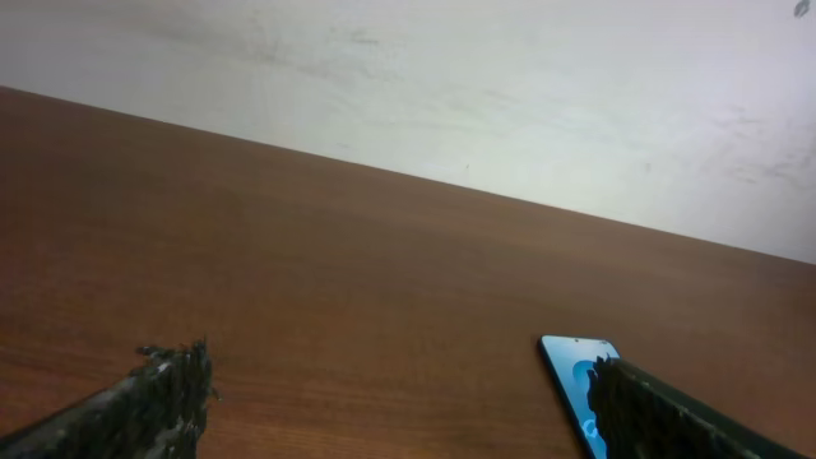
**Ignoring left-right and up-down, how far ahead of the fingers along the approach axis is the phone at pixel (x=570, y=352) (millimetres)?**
206 millimetres along the approach axis.

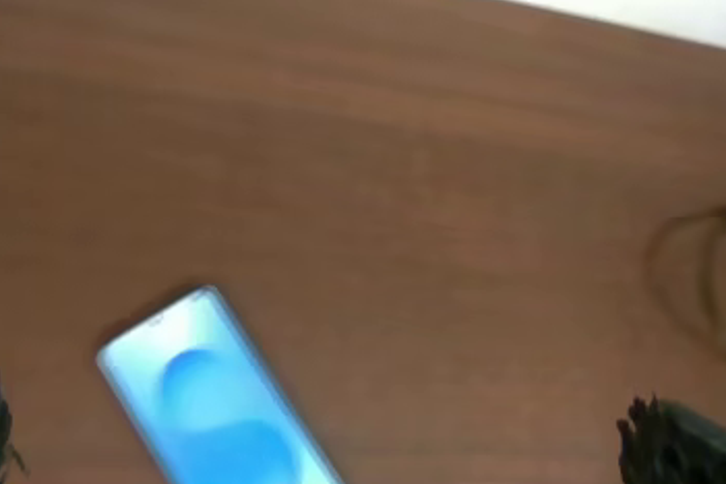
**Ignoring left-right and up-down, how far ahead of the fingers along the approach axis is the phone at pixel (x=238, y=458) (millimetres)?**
200 millimetres along the approach axis.

